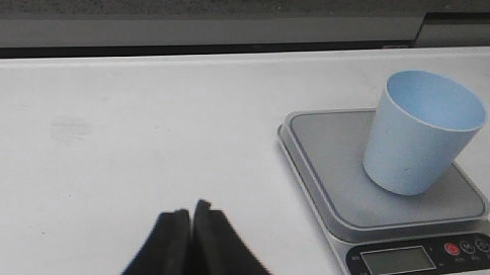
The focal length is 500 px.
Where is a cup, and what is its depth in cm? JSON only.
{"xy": [408, 147], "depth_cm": 37.4}
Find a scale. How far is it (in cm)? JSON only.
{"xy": [417, 252], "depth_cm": 39.1}
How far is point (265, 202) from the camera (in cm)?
43.4
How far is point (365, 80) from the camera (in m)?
0.60
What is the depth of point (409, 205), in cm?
40.6
